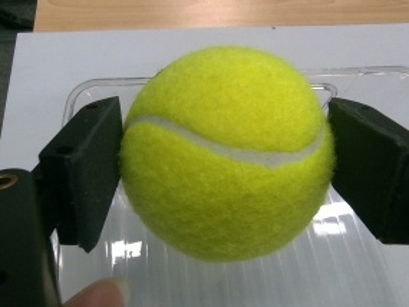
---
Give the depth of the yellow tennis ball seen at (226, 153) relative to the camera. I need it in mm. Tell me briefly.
Maybe 65 mm.
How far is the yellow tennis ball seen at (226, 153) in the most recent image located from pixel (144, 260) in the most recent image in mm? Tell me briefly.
Roughly 122 mm in a straight line.
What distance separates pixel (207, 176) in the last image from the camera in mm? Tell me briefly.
66 mm, roughly.
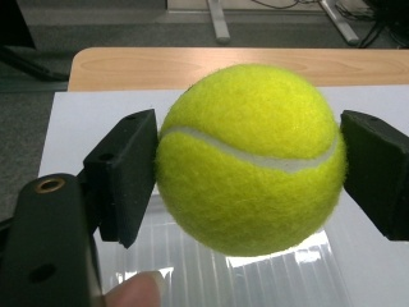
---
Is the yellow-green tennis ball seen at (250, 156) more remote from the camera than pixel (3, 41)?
No.
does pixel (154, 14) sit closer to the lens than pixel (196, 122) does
No.
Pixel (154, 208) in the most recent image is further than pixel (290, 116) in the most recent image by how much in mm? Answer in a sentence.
It's 149 mm deeper.
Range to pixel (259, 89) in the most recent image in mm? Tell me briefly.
Around 70 mm.
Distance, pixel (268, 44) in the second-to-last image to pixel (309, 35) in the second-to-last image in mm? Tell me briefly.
About 40 mm, straight-line.
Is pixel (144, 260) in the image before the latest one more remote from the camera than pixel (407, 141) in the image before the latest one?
Yes.
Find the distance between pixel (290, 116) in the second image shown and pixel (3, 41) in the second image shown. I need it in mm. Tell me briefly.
About 1518 mm.
